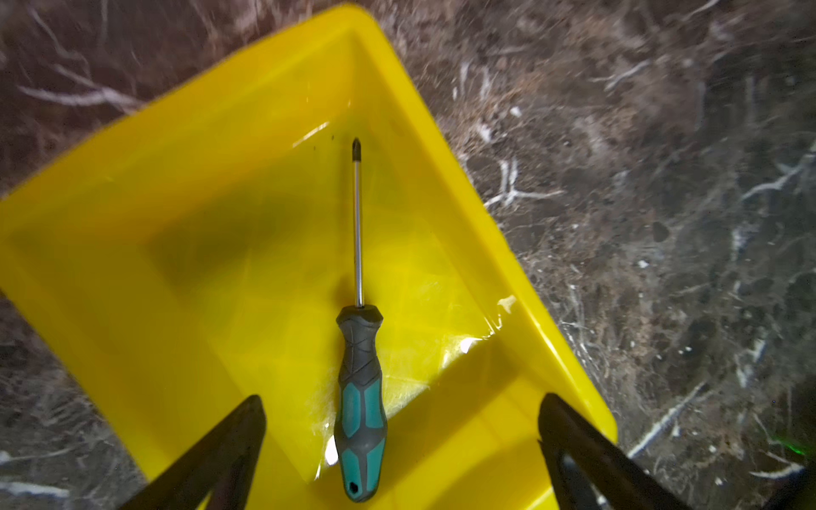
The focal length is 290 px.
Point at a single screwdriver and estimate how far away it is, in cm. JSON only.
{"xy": [359, 397], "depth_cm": 16.0}
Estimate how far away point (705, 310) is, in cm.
24.6
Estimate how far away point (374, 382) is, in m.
0.164
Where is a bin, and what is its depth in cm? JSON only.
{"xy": [133, 186], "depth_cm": 12.5}
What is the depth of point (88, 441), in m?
0.175
